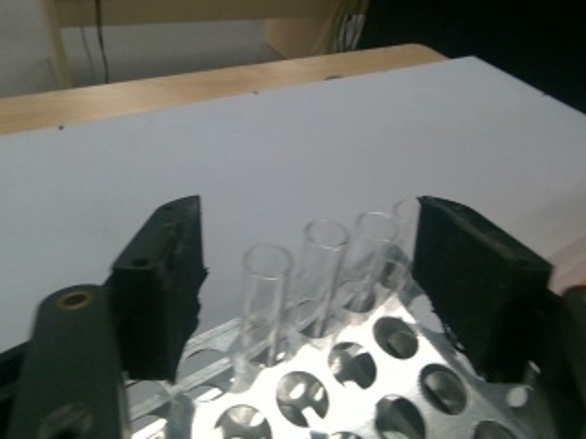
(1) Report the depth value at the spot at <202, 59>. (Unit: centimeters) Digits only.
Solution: 198.5
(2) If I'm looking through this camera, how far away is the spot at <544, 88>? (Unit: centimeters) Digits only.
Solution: 115.7
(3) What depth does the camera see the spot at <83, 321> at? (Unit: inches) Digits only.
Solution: 2.4
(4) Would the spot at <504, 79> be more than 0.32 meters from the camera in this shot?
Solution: Yes
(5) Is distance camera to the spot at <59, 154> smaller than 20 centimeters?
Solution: No
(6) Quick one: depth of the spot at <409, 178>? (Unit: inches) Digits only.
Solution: 14.5
